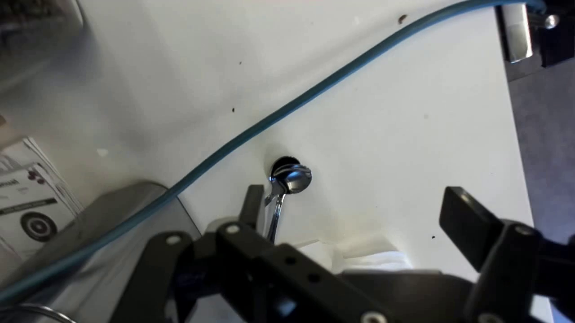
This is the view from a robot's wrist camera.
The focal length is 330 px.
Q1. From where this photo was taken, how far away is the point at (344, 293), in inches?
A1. Somewhere near 3.0 inches.

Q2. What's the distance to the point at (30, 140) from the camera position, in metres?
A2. Around 0.362 metres.

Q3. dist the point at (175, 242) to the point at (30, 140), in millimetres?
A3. I'd say 361 millimetres.

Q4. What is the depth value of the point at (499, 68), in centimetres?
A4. 27.5 centimetres, roughly.

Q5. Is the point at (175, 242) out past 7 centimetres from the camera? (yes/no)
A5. Yes

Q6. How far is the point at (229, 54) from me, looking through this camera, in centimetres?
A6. The depth is 29.5 centimetres.

